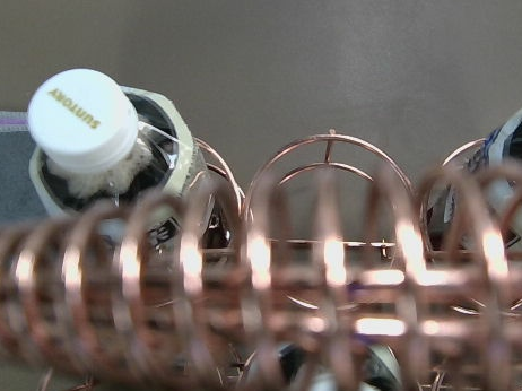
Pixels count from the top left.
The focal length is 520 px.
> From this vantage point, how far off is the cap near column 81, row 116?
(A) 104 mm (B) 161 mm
B
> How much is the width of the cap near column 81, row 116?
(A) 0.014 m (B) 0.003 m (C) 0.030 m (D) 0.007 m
C
